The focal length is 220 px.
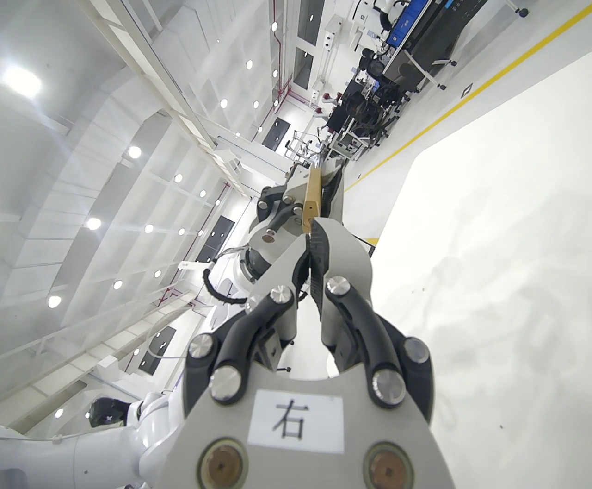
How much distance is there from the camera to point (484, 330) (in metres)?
0.227

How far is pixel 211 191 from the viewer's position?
672.5 cm

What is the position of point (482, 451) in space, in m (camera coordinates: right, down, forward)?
(0.158, 0.195, 0.169)

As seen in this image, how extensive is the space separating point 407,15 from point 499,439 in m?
3.199

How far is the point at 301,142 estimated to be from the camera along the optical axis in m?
6.743

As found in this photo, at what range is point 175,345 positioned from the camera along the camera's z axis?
5.951 m

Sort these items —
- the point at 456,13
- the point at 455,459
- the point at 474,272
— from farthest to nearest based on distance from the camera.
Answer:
1. the point at 456,13
2. the point at 474,272
3. the point at 455,459

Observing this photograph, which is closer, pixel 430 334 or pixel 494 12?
pixel 430 334

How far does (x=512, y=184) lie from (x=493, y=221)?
53 mm

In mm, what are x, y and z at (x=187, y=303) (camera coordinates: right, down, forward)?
(-3429, 2134, 6386)

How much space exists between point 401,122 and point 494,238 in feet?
13.510

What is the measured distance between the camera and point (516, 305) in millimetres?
208

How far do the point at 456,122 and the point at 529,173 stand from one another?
218.5 cm

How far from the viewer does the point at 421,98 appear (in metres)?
3.207

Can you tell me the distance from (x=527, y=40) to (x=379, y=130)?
2.997m

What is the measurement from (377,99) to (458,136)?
187.58 inches

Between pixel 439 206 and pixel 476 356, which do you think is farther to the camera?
pixel 439 206

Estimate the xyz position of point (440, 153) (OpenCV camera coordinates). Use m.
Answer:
(0.304, -0.169, 0.476)

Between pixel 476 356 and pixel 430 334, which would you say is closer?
pixel 476 356

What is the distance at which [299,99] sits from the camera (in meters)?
6.957

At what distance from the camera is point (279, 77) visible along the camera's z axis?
6708mm

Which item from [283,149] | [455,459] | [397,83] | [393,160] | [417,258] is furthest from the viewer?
[283,149]

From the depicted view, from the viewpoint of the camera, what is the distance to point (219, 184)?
680.9 centimetres
